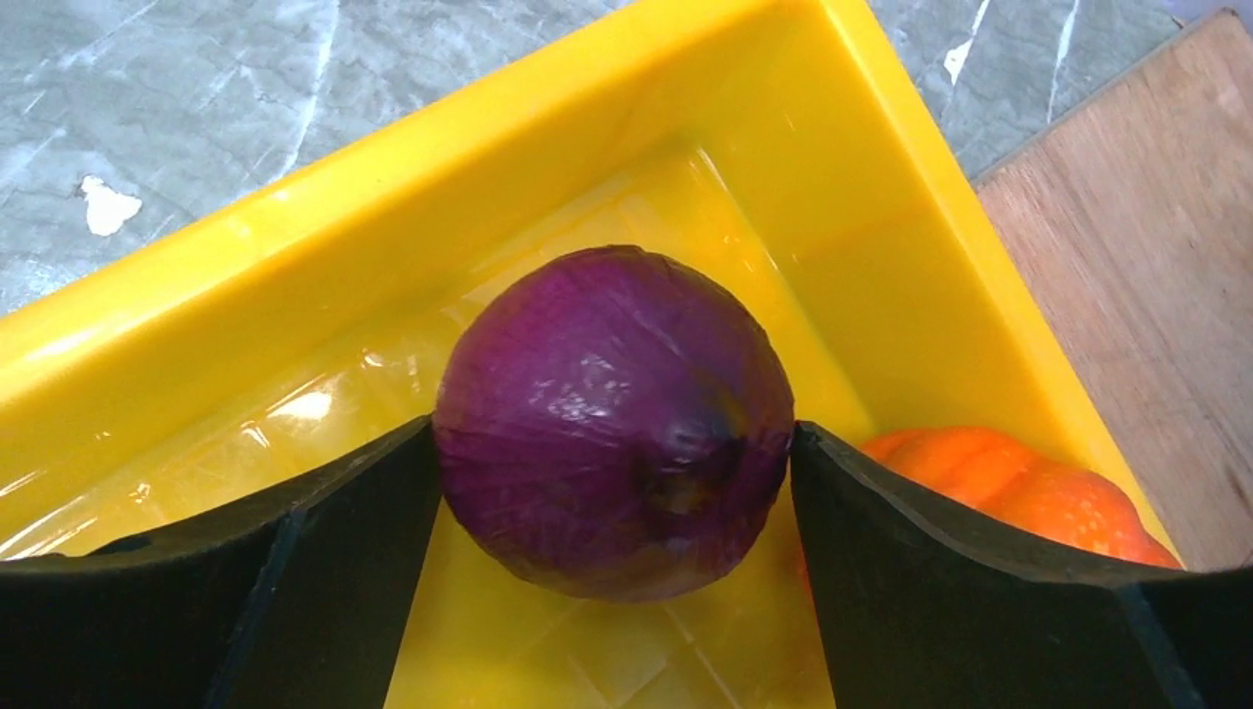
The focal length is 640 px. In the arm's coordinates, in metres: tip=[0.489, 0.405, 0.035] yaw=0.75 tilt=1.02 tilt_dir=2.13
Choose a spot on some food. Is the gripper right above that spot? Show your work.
Food: at (610, 420)
Where the gripper would land: (613, 432)
Gap right in the picture ≈ -0.011 m
Gap up in the picture ≈ 0.002 m
Picture right, in the arm's axes = (cos(yaw), sin(yaw)) = (cos(0.75), sin(0.75)) = (0.732, 0.682)
Picture up, in the arm's axes = (-sin(yaw), cos(yaw)) = (-0.682, 0.732)
Move = gap right × picture right + gap up × picture up = -0.011 × (0.732, 0.682) + 0.002 × (-0.682, 0.732) = (-0.009, -0.006) m
Target = tip + move = (0.489, 0.405) + (-0.009, -0.006) = (0.480, 0.399) m
Distance to move = √((-0.009)² + (-0.006)²) = 0.011 m
Lined up (within 0.02 m)? 0.011 < 0.02, so yes
